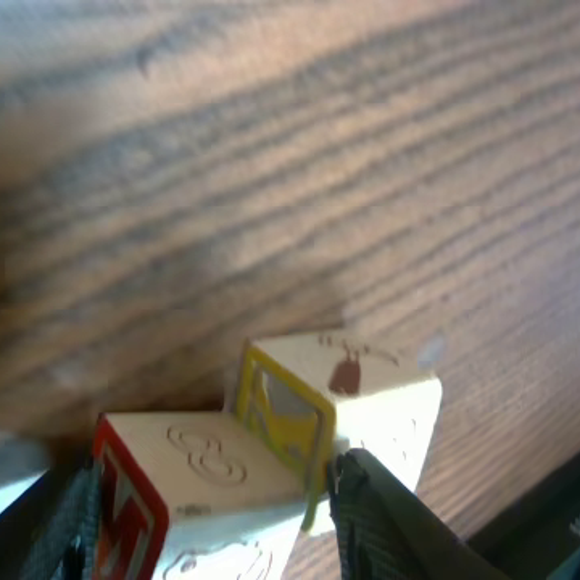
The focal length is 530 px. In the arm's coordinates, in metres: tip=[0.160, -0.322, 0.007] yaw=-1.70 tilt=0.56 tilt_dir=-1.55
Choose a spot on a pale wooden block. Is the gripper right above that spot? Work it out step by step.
Pale wooden block: pixel (202, 493)
Spot straight below the gripper: (208, 476)
Offset right in the picture ≈ -0.004 m
Offset up in the picture ≈ 0.002 m
Picture right, in the arm's axes = (cos(yaw), sin(yaw)) = (cos(-1.70), sin(-1.70)) = (-0.129, -0.992)
Picture up, in the arm's axes = (-sin(yaw), cos(yaw)) = (0.992, -0.129)
Move = offset right × picture right + offset up × picture up = -0.004 × (-0.129, -0.992) + 0.002 × (0.992, -0.129) = (0.003, 0.004) m
Target = tip + move = (0.160, -0.322) + (0.003, 0.004) = (0.163, -0.318) m
Length of the move = √(0.003² + 0.004²) = 0.005 m
Lined up (within 0.02 m)? 0.005 < 0.02, so yes
